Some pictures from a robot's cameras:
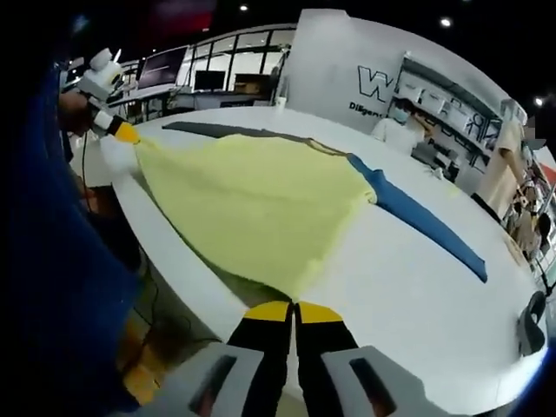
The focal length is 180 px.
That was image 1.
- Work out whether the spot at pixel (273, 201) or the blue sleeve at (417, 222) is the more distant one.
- The more distant is the blue sleeve at (417, 222).
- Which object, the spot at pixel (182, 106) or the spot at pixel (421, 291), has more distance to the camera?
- Farther: the spot at pixel (182, 106)
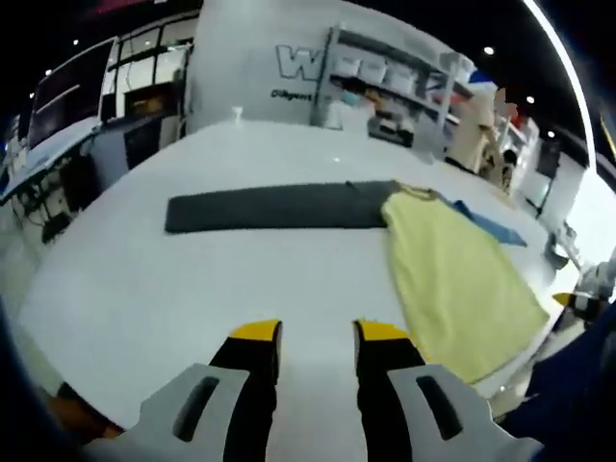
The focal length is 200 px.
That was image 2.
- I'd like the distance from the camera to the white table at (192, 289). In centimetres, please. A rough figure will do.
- I'd estimate 16 cm.
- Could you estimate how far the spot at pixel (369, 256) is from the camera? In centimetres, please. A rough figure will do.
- 24 cm from the camera.
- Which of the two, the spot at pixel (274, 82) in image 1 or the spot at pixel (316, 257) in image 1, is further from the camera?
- The spot at pixel (274, 82) in image 1 sits farther back.
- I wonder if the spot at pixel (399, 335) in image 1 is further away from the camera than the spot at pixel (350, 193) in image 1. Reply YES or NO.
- NO.
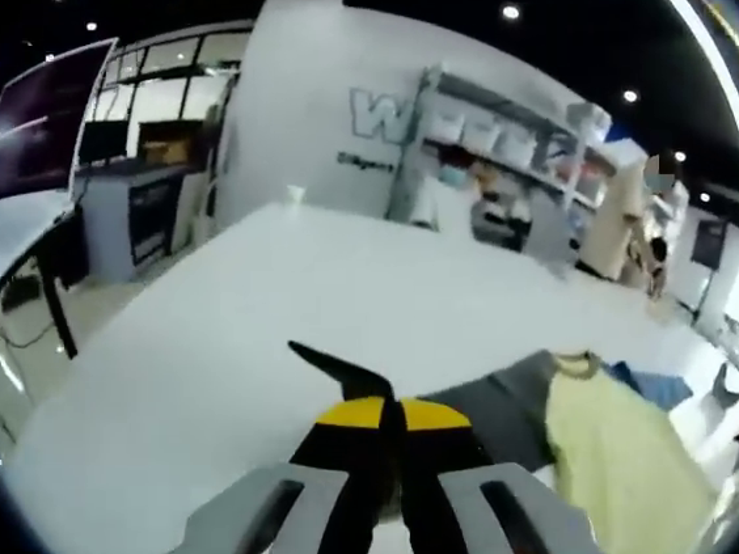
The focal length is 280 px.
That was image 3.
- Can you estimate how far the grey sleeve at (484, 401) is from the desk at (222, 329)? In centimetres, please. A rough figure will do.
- Somewhere around 32 cm.
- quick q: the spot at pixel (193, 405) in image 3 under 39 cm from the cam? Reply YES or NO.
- YES.
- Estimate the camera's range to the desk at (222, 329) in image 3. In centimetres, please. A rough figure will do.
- It's about 30 cm away.
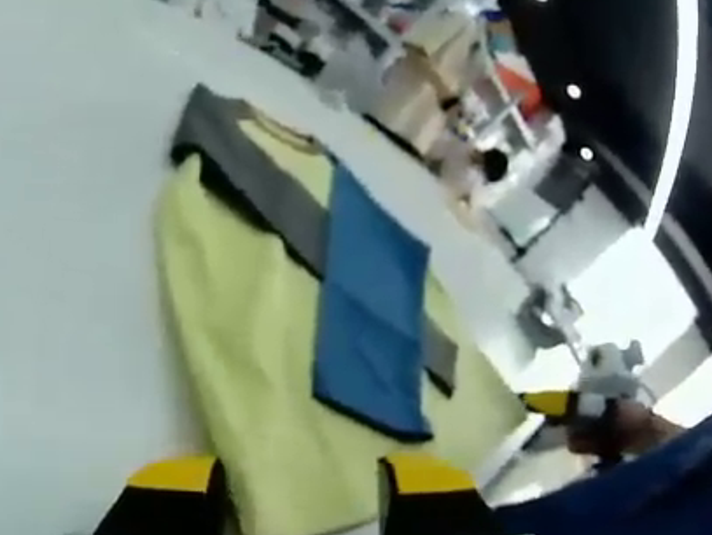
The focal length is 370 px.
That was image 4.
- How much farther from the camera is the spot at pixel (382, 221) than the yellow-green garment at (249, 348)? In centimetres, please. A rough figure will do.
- About 27 cm further away.
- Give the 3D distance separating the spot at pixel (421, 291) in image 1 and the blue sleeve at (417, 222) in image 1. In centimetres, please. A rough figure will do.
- ~16 cm
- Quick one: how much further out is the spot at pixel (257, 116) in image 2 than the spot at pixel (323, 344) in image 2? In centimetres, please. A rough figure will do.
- The spot at pixel (257, 116) in image 2 is farther by 221 cm.
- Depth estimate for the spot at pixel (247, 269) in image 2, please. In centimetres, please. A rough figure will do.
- Maybe 20 cm.
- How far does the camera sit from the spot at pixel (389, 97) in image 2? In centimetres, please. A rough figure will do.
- I'd estimate 232 cm.
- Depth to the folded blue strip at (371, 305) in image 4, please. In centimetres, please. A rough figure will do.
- I'd estimate 28 cm.
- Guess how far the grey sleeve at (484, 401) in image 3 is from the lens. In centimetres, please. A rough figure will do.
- About 28 cm from the camera.
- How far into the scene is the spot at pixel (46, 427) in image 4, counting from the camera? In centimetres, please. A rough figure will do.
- That's 8 cm.
